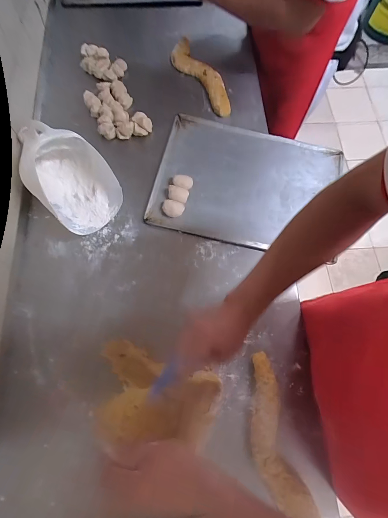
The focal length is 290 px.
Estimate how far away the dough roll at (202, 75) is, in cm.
80.6
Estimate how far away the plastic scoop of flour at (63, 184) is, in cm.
62.9
